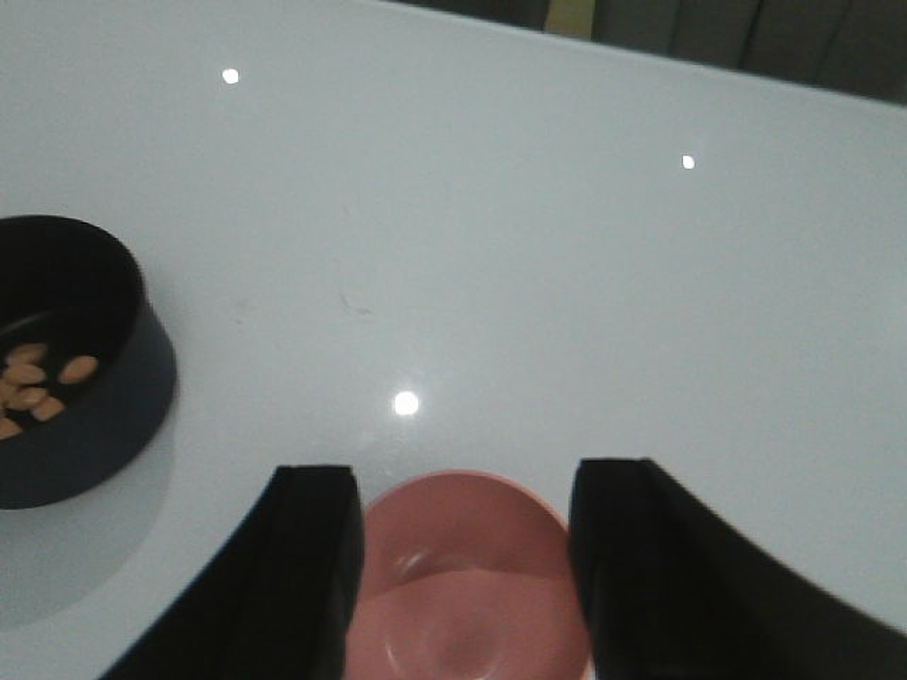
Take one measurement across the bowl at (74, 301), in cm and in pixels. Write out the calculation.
Physical size ≈ 16.5 cm
Edge pixels: (87, 224), (87, 489)
Size in the image = 489 − 224 = 265 px
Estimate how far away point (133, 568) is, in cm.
40.7
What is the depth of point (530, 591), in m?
0.375
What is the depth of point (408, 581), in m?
0.389
